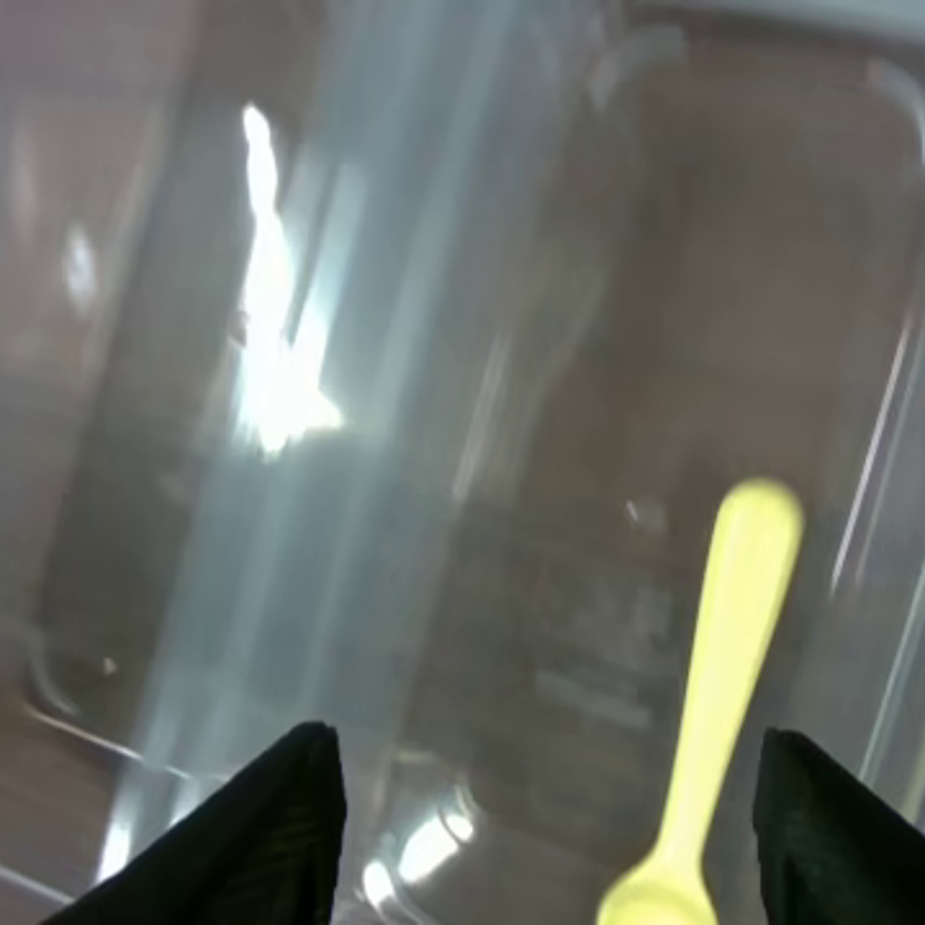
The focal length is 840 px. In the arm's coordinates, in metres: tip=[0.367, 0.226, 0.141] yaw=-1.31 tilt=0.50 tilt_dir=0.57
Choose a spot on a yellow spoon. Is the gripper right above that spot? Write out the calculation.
Yellow spoon: pixel (728, 643)
Where the gripper would land: (634, 605)
Offset right in the image ~ 0.027 m
Offset up in the image ~ -0.008 m
Image right, in the arm's axes = (cos(yaw), sin(yaw)) = (cos(-1.31), sin(-1.31)) = (0.258, -0.966)
Image up, in the arm's axes = (-sin(yaw), cos(yaw)) = (0.966, 0.258)
Move = offset right * image right + offset up * image up = 0.027 * (0.258, -0.966) + (-0.008) * (0.966, 0.258) = (-0.001, -0.028) m
New position = tip + move = (0.367, 0.226) + (-0.001, -0.028) = (0.366, 0.198) m
Length of the move = sqrt((-0.001)**2 + (-0.028)**2) = 0.028 m
Lined up (within 0.02 m)? 0.028 >= 0.02, so no
